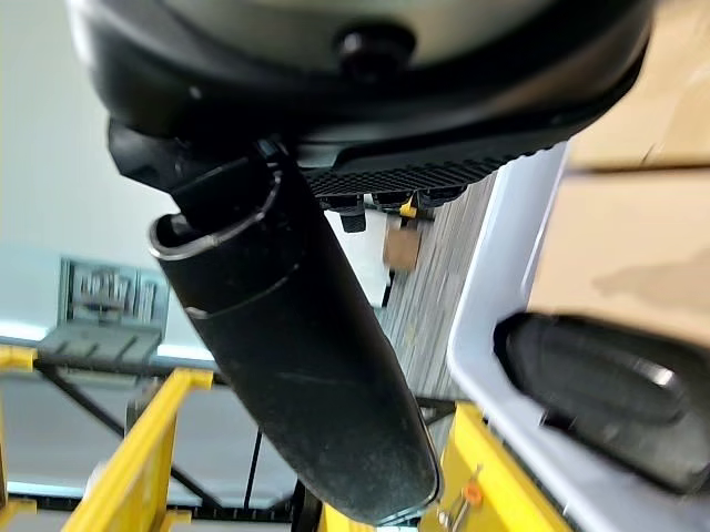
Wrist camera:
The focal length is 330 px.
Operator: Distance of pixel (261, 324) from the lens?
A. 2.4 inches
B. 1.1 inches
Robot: A
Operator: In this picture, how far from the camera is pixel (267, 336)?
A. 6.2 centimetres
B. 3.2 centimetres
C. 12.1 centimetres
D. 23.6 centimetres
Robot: A
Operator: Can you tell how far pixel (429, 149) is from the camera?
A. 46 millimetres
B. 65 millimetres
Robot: B
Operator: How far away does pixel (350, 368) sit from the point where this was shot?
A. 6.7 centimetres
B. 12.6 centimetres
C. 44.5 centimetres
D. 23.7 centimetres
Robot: A
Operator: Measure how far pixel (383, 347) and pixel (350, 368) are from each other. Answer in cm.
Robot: 1.0 centimetres
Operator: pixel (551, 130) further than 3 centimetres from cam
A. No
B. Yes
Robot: B
